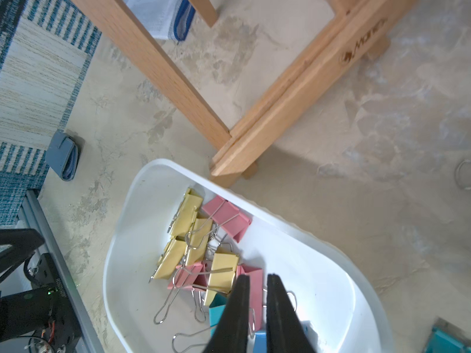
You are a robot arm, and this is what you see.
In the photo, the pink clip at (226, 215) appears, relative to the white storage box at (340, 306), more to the left.
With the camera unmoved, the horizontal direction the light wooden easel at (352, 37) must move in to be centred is left.
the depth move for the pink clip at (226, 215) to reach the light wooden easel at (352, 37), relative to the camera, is closer
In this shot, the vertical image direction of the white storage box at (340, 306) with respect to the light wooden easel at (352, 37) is down.
